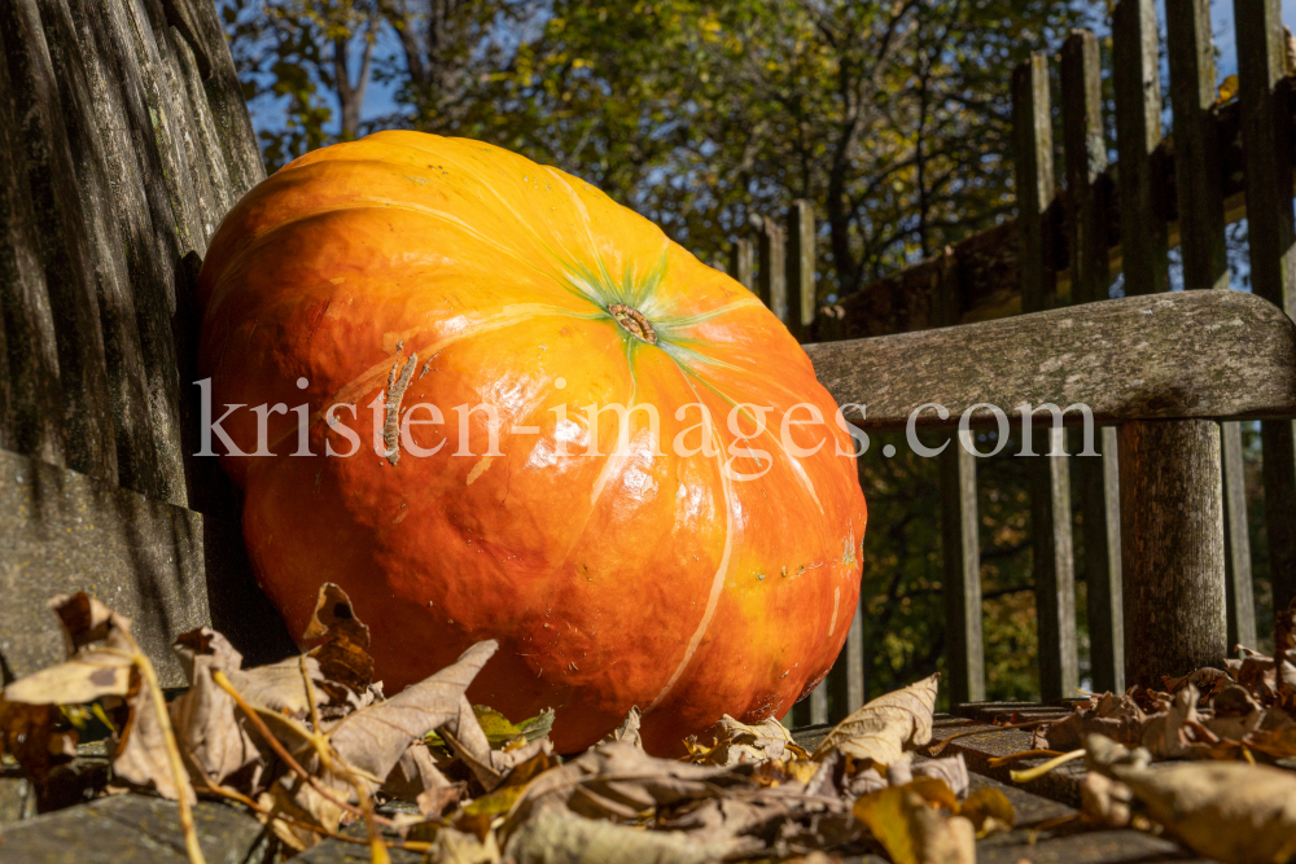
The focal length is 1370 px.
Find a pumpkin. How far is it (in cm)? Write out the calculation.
Position in the image: (557, 479)
Endpoints: (220, 226), (832, 656)
Span in the image = sqrt((832 - 220)^2 + (656 - 226)^2) = 748 px
Physical span ≈ 36.0 cm
Depth = focal length * physical span / span in the image = 1370 * 36.0 / 748 = 65.9 cm
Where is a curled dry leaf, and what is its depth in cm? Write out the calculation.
Position in the image: (616, 785)
Endpoints: (517, 801), (732, 775)
Span in the image = sqrt((732 - 517)^2 + (801 - 775)^2) = 217 px
Physical span ≈ 7.6 cm
Depth = focal length * physical span / span in the image = 1370 * 7.6 / 217 = 48.0 cm
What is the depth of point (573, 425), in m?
0.642
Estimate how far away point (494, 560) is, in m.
0.624
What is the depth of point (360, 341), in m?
0.639
